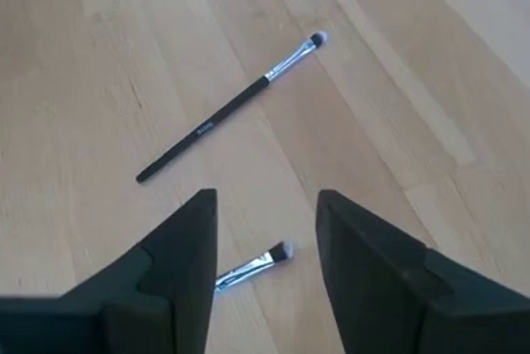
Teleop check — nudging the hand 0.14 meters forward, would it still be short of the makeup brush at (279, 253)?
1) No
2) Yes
1)
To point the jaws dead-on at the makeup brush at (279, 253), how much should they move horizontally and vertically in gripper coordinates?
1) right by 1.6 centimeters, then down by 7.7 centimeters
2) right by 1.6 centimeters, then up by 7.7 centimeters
1)
